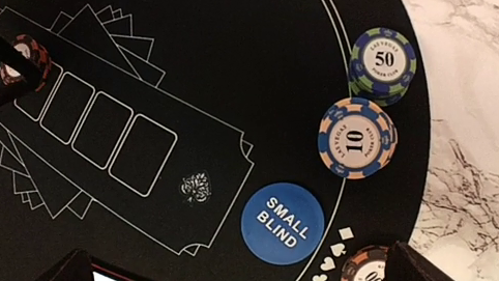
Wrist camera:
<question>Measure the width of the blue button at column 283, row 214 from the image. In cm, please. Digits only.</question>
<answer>4.8</answer>
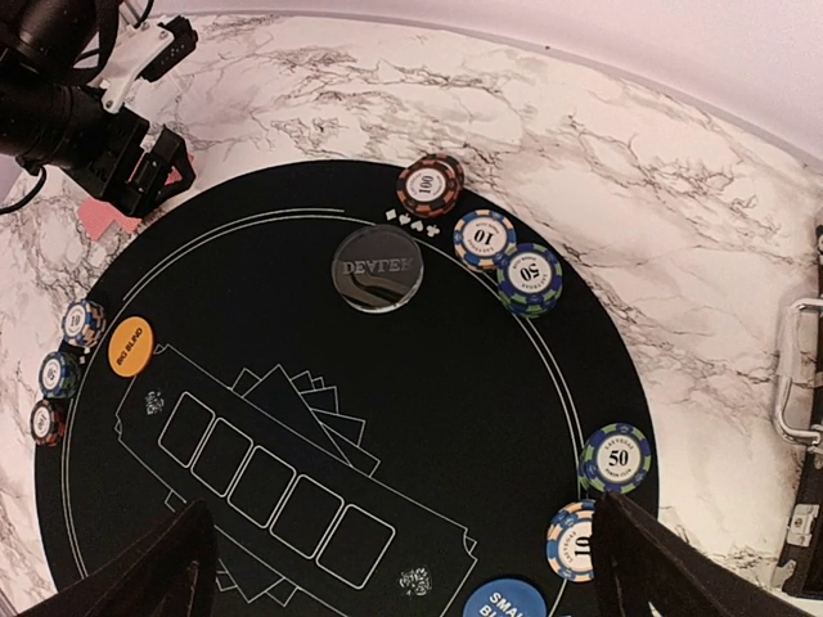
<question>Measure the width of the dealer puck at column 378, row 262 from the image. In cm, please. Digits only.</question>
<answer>6.0</answer>
